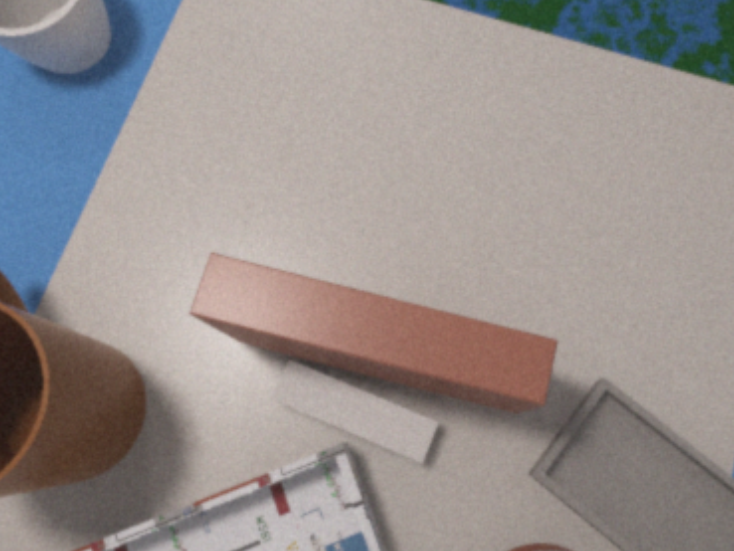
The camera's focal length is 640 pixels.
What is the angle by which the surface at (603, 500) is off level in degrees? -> 0
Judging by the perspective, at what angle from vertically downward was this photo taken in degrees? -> 15
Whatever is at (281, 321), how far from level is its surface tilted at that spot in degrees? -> 0
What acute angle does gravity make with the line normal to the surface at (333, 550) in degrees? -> 0
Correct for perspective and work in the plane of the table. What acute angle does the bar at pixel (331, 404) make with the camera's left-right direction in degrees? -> 24
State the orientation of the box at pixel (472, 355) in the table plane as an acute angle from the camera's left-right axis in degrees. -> 16
